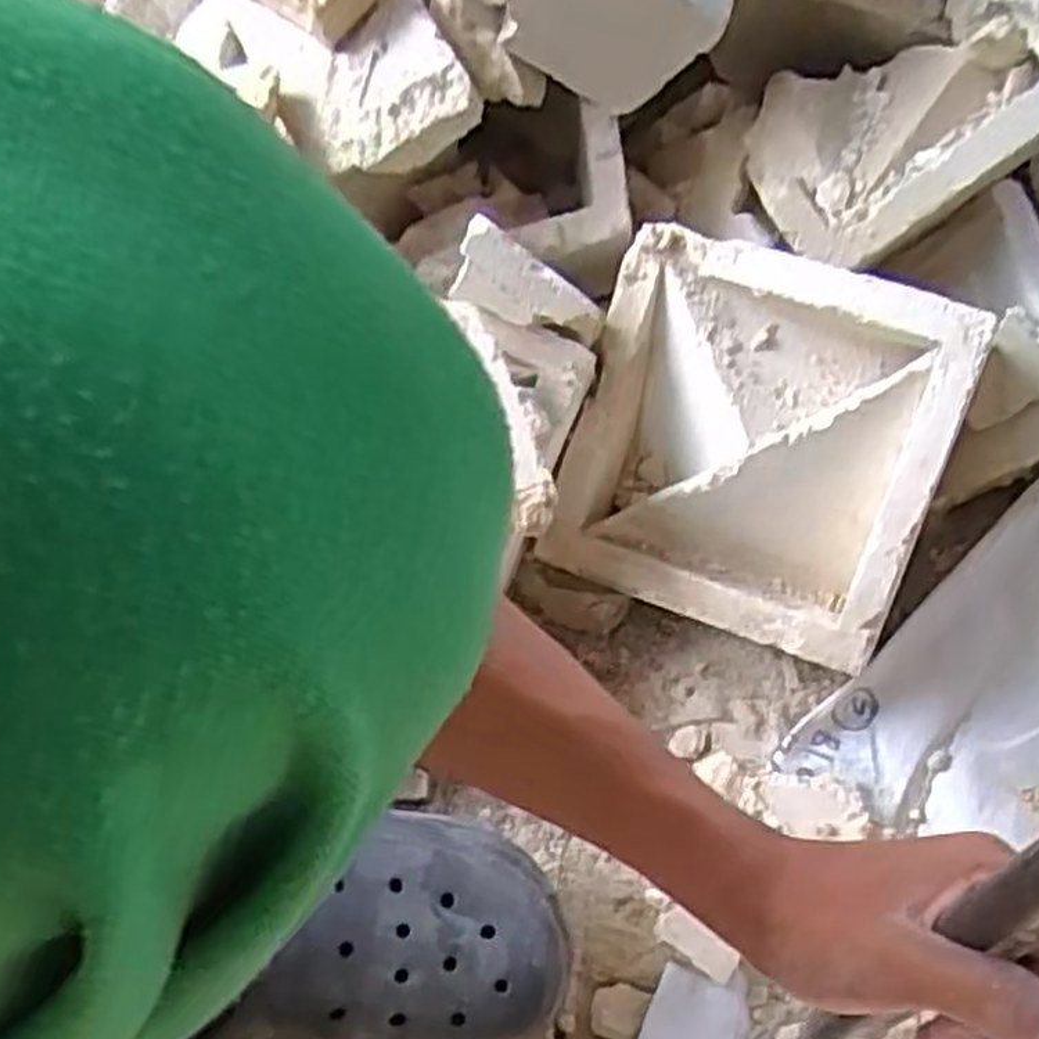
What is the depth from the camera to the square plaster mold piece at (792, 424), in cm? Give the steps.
Edges: (819, 262), (698, 623)
Physical size across the view ≈ 21.8 cm
Size in pixels = √((819 - 698)² + (623 - 262)²) = 381 px
Focal length ≈ 1050 px
Distance from the camera = focal length · physical size / size in pixels = 1050 · 21.8 / 381 = 60.1 cm
